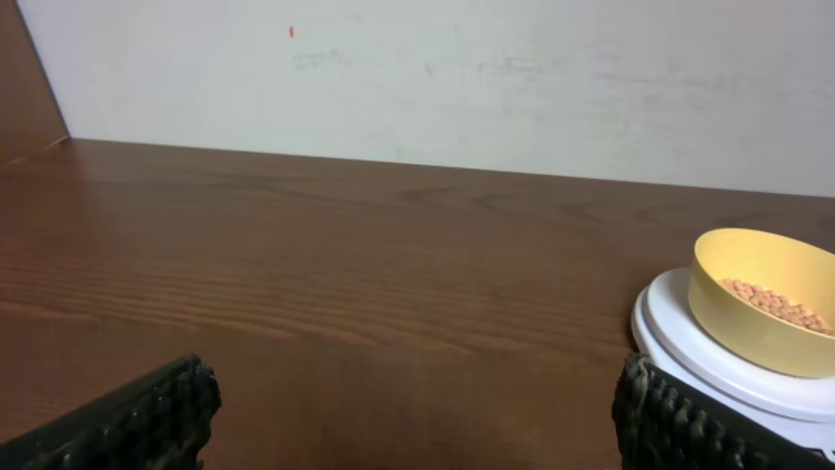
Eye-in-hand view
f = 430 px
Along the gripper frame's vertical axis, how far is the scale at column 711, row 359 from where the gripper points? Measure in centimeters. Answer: Move 12.1 centimeters down.
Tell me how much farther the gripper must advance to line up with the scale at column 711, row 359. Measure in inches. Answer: 5.5 inches or so.
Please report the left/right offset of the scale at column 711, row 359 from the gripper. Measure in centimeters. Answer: Just about 19.0 centimeters right.
